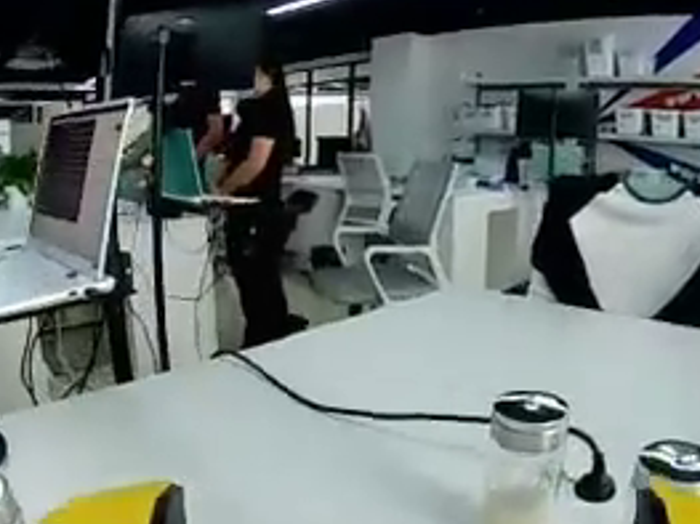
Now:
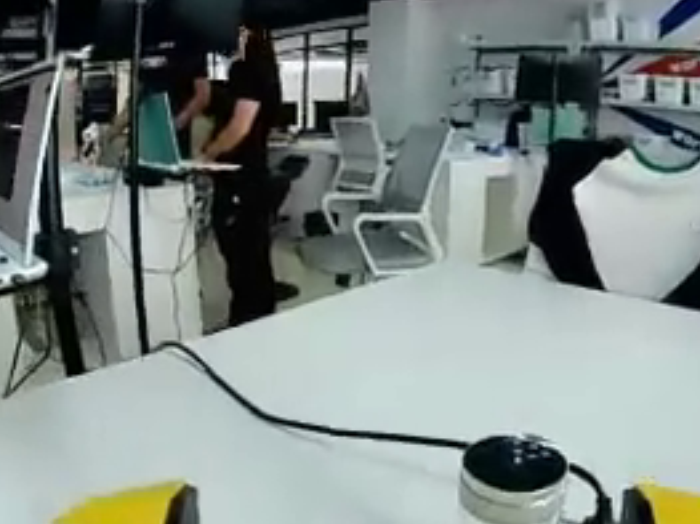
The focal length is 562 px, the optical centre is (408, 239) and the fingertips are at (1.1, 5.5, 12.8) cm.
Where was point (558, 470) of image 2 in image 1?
[563, 417]
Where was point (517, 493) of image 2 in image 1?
[536, 423]
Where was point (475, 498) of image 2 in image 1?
[503, 431]
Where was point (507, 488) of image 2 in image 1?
[527, 420]
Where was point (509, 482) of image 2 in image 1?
[529, 417]
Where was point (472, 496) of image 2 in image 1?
[501, 429]
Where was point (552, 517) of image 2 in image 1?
[556, 464]
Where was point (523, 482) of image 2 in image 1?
[539, 417]
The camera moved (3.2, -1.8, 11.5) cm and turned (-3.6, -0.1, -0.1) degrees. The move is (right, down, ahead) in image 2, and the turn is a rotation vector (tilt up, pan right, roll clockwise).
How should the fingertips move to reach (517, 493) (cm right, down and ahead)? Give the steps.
Match in image 1: (536, 423)
Lens distortion: too large to triangulate
Depth by eye: about 23.2 cm
Right of the camera: about 4.9 cm
Down from the camera: about 11.5 cm
Offset = (right, down, depth) - fingertips = (4.9, 11.5, 23.2) - (1.1, 5.5, 12.8) = (3.8, 6.0, 10.4) cm
Between the fingers? no
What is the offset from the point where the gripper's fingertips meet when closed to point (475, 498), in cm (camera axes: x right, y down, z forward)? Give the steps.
Match in image 1: (503, 431)
Lens distortion: too large to triangulate
Depth by eye: about 24.2 cm
Right of the camera: about 3.1 cm
Down from the camera: about 12.2 cm
Offset = (right, down, depth) - fingertips = (3.1, 12.2, 24.2) - (1.1, 5.5, 12.8) = (2.0, 6.7, 11.4) cm
Between the fingers? no
